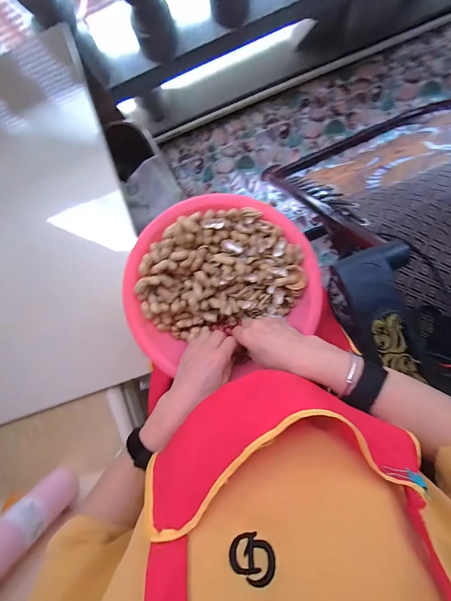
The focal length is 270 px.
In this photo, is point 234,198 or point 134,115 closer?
point 234,198

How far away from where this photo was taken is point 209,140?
90.8cm

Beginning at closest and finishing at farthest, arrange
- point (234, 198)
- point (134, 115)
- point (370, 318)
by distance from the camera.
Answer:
point (370, 318) < point (234, 198) < point (134, 115)

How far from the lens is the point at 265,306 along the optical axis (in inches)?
16.01

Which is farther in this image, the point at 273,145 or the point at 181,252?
the point at 273,145

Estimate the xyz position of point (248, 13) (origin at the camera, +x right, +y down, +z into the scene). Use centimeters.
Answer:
(5.7, -71.2, 66.7)

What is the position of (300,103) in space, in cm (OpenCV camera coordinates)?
(24.2, -63.8, 86.9)

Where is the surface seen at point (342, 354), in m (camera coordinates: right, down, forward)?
(0.131, 0.060, 0.300)

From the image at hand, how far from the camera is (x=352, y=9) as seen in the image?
0.750m

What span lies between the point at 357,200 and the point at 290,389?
382 millimetres

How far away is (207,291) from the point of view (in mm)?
396

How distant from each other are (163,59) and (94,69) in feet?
0.602

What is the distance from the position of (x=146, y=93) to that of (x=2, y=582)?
108.7 centimetres

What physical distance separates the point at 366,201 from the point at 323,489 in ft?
1.541

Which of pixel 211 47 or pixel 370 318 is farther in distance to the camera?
pixel 211 47

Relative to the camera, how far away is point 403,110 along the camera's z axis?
0.830m

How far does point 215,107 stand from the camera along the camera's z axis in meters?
0.885

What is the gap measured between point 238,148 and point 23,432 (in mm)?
961

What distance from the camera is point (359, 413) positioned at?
0.868ft

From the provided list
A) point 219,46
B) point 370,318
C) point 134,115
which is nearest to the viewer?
point 370,318

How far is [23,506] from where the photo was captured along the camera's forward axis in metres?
0.407

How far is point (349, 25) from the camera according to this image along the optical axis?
30.50 inches

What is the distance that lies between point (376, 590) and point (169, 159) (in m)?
1.038
